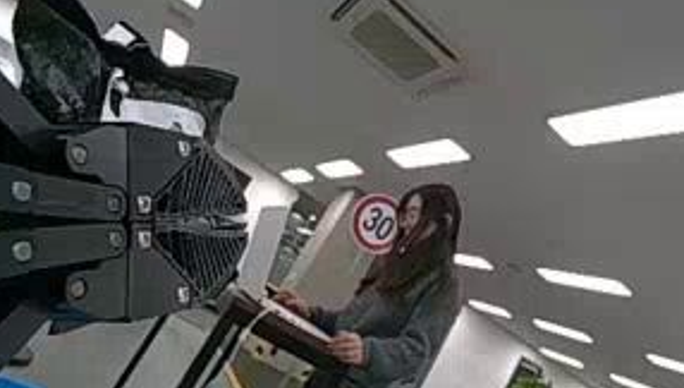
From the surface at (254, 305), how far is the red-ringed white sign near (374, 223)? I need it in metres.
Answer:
2.78 m
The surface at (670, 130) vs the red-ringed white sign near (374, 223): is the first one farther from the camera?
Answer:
No
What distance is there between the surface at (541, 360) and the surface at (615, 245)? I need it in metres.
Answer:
3.61 m
